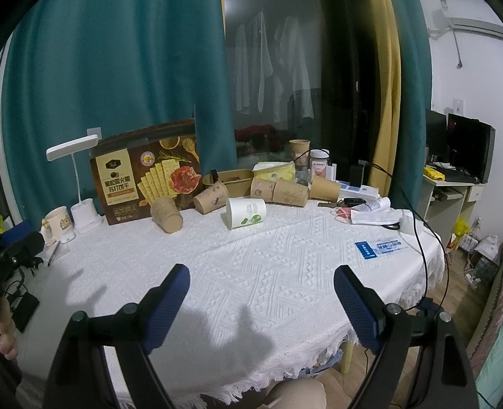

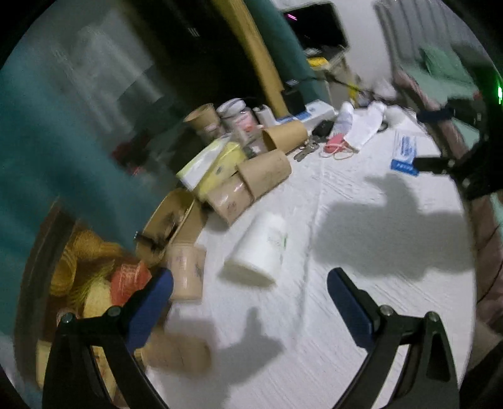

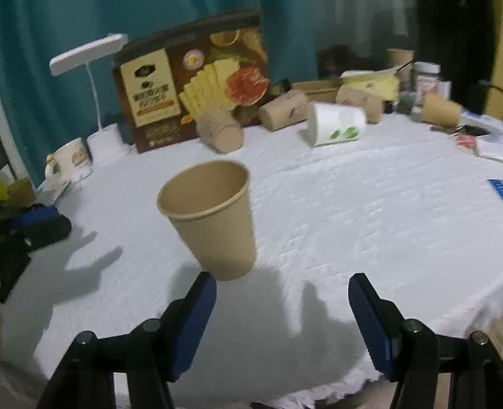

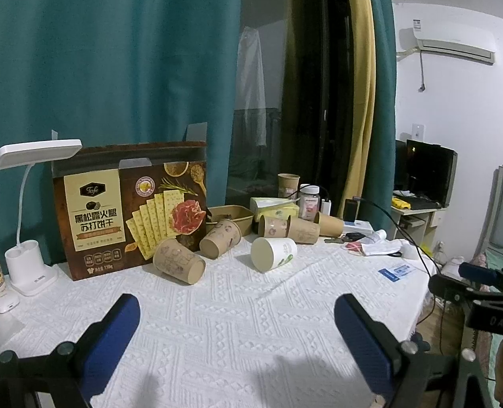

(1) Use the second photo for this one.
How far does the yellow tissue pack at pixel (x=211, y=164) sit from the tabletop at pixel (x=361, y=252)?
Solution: approx. 28.7 cm
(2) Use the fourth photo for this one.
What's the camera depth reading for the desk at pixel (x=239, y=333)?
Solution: approx. 32.3 cm
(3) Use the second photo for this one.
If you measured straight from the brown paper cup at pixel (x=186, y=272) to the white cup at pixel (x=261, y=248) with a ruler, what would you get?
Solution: approx. 12.4 cm
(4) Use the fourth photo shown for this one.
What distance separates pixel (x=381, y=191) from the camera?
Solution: approx. 112.2 cm
